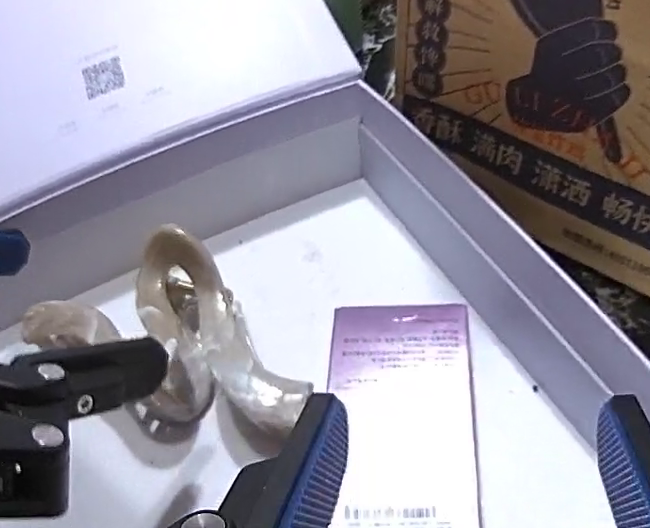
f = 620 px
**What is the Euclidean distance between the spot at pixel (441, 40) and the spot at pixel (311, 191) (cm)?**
9.9cm

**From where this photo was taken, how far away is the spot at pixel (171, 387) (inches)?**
8.2in

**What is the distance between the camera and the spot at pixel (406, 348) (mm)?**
215mm

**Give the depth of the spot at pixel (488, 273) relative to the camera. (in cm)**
21.9cm

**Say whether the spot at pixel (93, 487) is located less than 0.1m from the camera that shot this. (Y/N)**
N

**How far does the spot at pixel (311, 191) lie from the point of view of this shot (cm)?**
30.0cm

